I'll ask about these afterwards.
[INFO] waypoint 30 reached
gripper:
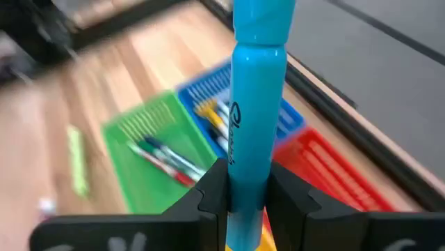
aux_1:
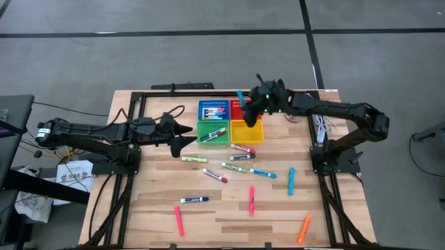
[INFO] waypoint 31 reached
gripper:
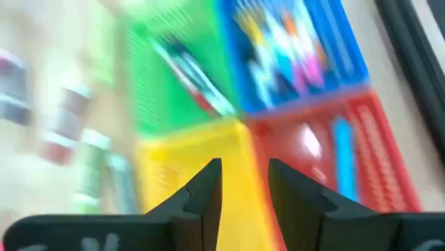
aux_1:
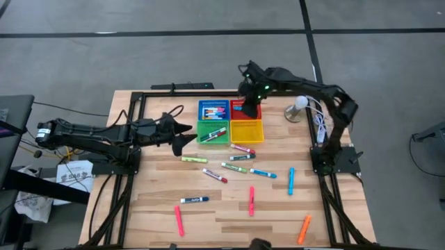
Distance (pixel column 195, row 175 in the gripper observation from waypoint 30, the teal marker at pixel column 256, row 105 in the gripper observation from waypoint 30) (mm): 248
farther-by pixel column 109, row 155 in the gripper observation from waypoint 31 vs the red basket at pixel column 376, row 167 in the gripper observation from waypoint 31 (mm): 111
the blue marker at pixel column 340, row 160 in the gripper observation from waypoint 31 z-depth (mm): 218
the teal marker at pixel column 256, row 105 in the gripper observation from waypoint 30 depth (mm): 73
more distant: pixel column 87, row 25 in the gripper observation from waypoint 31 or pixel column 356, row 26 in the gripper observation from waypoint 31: pixel column 87, row 25 in the gripper observation from waypoint 31
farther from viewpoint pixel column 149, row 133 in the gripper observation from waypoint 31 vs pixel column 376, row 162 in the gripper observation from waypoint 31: pixel column 149, row 133 in the gripper observation from waypoint 31
